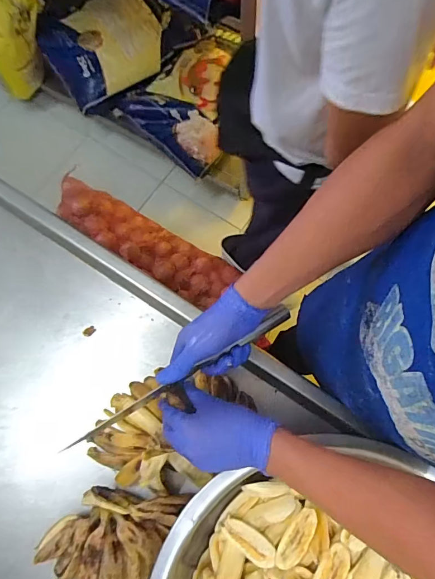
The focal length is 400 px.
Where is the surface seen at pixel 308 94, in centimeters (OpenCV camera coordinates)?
(11.4, -23.6, 50.5)

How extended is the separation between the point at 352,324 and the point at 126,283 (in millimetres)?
375

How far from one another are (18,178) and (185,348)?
4.449ft

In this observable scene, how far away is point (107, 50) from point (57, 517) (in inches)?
55.32

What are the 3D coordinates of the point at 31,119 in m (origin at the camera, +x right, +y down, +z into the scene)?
(-0.673, -0.612, 1.571)

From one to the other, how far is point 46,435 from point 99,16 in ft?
4.46

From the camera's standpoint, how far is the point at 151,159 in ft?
5.28

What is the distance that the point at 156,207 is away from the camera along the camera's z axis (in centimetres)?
152.8

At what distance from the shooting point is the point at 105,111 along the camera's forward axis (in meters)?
1.46

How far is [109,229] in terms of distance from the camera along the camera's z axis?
110.4cm

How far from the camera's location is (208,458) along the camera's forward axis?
0.46 metres

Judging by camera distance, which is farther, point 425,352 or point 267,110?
point 267,110

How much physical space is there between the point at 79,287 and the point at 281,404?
405 millimetres

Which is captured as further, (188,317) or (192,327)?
(188,317)

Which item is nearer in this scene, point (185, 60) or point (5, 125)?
point (185, 60)

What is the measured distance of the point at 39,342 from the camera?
677mm

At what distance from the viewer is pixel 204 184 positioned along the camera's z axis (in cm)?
154.8

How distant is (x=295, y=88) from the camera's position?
0.50 m

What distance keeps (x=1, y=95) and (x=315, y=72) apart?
1.55m

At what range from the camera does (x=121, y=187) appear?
152.3 centimetres

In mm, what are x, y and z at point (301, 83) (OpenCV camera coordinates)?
(104, -244, 497)

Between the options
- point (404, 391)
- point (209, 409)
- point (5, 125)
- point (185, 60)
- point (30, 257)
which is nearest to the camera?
point (404, 391)

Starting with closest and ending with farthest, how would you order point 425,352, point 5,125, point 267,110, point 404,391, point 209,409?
point 425,352 → point 404,391 → point 209,409 → point 267,110 → point 5,125
